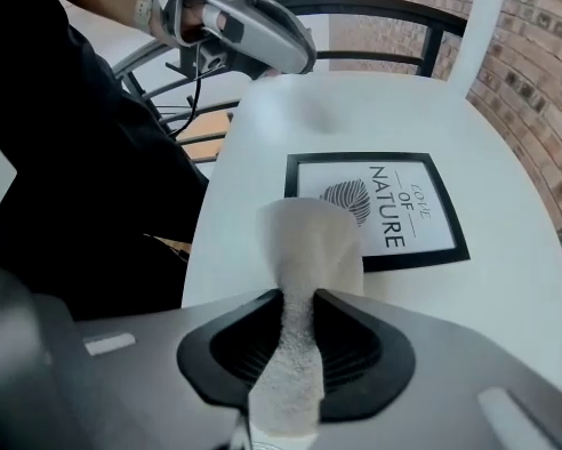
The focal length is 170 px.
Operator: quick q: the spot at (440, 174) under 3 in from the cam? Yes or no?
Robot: no
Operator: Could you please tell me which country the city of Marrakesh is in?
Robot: Morocco
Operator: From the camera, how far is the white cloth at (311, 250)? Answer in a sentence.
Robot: It's roughly 4.8 in from the lens.
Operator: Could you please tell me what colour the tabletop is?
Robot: The tabletop is white.
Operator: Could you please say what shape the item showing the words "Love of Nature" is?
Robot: It is rectangular.
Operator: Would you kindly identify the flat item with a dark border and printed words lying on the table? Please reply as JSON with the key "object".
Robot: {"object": "framed print"}
